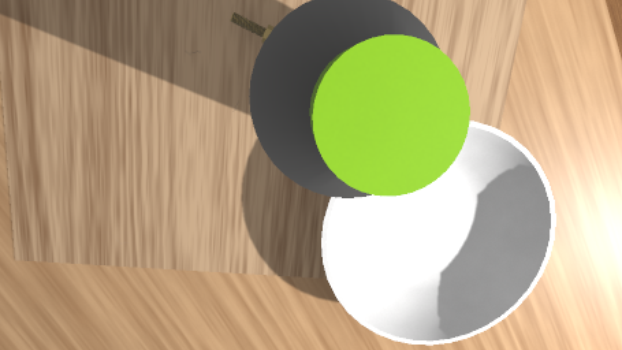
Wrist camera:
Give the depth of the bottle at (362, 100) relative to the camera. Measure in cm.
~7.8 cm.
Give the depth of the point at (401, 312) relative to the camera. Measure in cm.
~27.5 cm.
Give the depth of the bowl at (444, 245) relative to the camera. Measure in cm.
~28.2 cm.
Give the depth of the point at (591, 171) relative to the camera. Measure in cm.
~28.0 cm.
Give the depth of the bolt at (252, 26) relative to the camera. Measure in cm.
~24.4 cm.
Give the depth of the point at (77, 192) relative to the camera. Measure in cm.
~26.8 cm.
